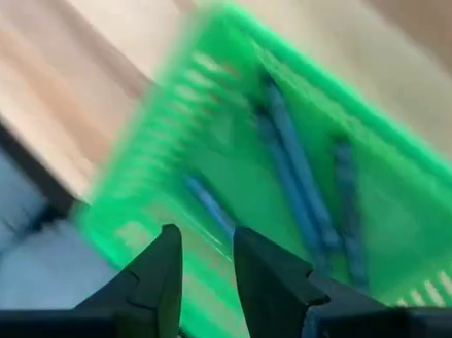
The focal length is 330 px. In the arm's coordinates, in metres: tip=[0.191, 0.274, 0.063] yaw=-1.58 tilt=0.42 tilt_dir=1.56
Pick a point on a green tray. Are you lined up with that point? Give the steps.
Green tray: at (431, 218)
Spot straight below the gripper: (259, 173)
Offset right in the picture ≈ 0.077 m
Offset up in the picture ≈ -0.011 m
Picture right, in the arm's axes = (cos(yaw), sin(yaw)) = (cos(-1.58), sin(-1.58)) = (-0.009, -1.000)
Picture up, in the arm's axes = (-sin(yaw), cos(yaw)) = (1.000, -0.009)
Move = offset right * picture right + offset up * picture up = 0.077 * (-0.009, -1.000) + (-0.011) * (1.000, -0.009) = (-0.012, -0.077) m
Target = tip + move = (0.191, 0.274) + (-0.012, -0.077) = (0.179, 0.197) m
Distance to move = sqrt((-0.012)^2 + (-0.077)^2) = 0.078 m
Lined up (within 0.02 m)? 0.078 >= 0.02, so no
